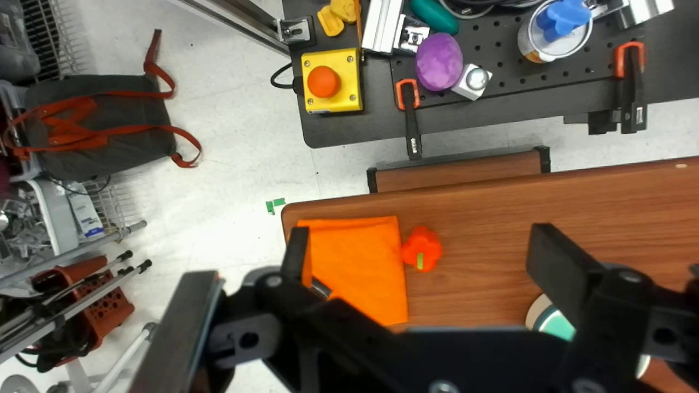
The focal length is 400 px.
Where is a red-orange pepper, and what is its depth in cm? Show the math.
Pixel: (421, 250)
Edges: (408, 240), (438, 259)
Span in pixels = sqrt((438 - 408)^2 + (259 - 240)^2) = 36 px
True span ≈ 4.4 cm
Distance = focal length * true span / span in pixels = 400 * 4.4 / 36 = 48.9 cm
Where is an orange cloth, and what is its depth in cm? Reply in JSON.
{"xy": [355, 244], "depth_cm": 55.7}
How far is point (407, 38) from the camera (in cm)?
52.2
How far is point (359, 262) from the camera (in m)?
0.562
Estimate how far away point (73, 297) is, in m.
1.456
